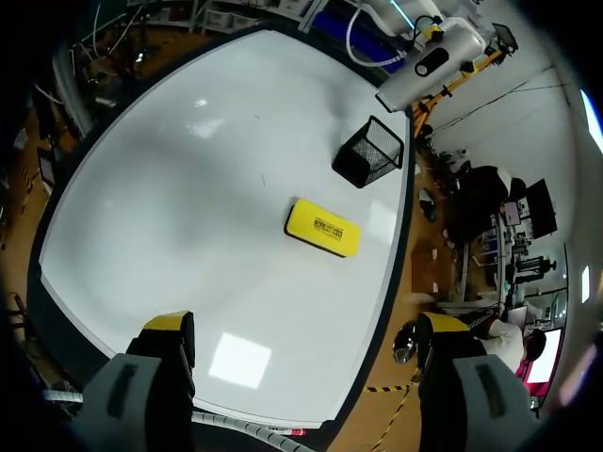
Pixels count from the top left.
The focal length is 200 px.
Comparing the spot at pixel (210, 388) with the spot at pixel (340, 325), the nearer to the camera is the spot at pixel (210, 388).
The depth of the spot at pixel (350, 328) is 0.28 m.
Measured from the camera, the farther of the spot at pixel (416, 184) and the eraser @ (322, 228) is the spot at pixel (416, 184).
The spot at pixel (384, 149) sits 0.31 m from the camera.
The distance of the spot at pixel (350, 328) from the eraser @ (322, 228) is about 0.17 m.
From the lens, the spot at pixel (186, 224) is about 0.22 m away.
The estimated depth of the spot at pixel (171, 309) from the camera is 0.19 m.
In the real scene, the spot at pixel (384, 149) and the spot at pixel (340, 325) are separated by 0.30 m, point to point.
